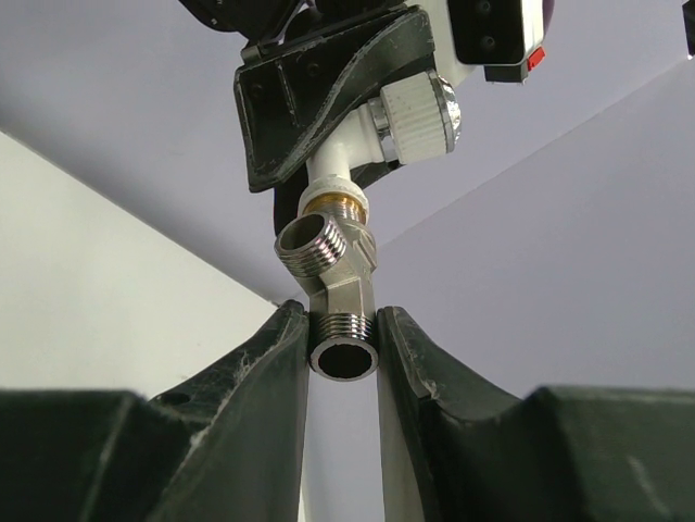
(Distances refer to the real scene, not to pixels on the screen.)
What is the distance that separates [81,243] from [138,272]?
97 mm

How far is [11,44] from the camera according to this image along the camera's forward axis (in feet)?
2.034

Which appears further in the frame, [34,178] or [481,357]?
[481,357]

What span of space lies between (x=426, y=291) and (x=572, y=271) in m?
0.269

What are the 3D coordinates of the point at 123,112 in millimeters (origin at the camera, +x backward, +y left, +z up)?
(-716, 344, 227)

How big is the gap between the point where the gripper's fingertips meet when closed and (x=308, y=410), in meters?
0.850

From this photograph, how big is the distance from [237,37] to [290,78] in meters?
0.504

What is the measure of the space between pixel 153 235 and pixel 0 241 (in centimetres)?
27.1

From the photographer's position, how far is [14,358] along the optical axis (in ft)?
1.694

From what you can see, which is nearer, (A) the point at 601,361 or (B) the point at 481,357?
(A) the point at 601,361

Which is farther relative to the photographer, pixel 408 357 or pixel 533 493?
pixel 408 357

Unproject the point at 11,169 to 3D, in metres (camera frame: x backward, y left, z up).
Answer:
(-0.640, 0.461, 0.126)

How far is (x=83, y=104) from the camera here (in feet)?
2.286

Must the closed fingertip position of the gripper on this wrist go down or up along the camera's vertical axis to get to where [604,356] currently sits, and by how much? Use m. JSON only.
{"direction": "down", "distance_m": 0.118}

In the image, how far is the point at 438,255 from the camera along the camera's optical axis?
936 millimetres

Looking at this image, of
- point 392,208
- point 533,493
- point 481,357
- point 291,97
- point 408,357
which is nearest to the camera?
point 533,493

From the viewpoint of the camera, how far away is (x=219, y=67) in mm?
688

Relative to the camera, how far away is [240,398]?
2.97 inches

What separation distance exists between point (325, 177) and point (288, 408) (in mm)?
108

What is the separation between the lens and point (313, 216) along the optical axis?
148 mm

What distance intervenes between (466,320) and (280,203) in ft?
2.206

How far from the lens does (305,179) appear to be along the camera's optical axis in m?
0.218

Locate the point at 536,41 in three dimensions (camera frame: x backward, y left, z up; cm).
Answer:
(-24.8, -10.2, 11.7)

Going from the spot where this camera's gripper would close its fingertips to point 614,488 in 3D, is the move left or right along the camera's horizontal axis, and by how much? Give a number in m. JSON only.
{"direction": "right", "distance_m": 0.018}

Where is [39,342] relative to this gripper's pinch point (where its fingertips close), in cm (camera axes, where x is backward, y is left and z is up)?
(-40.0, 36.1, -7.8)

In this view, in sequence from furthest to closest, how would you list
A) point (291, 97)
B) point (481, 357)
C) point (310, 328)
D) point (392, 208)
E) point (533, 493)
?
point (392, 208)
point (481, 357)
point (291, 97)
point (310, 328)
point (533, 493)

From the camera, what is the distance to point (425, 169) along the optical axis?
0.896 metres
